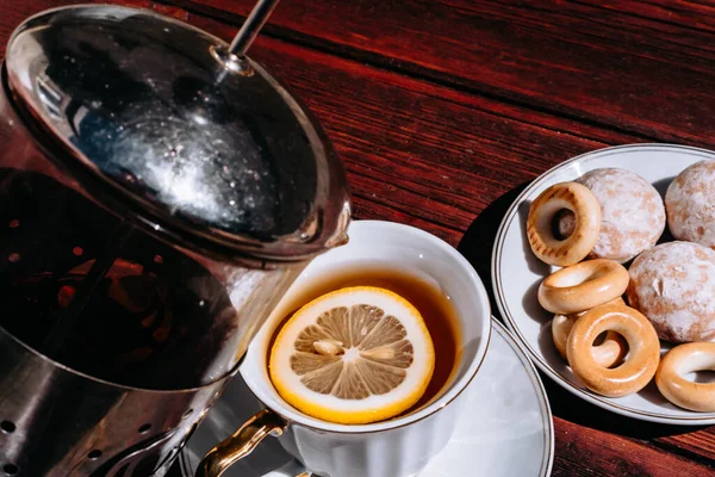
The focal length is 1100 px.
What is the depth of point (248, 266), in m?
0.33
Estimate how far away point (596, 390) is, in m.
0.43
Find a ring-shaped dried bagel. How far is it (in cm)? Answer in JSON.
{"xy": [632, 363], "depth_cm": 44.1}
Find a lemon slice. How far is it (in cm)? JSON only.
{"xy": [353, 357], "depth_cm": 41.6}
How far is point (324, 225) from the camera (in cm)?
33.5
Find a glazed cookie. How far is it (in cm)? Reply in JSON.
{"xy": [622, 214], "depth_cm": 48.6}
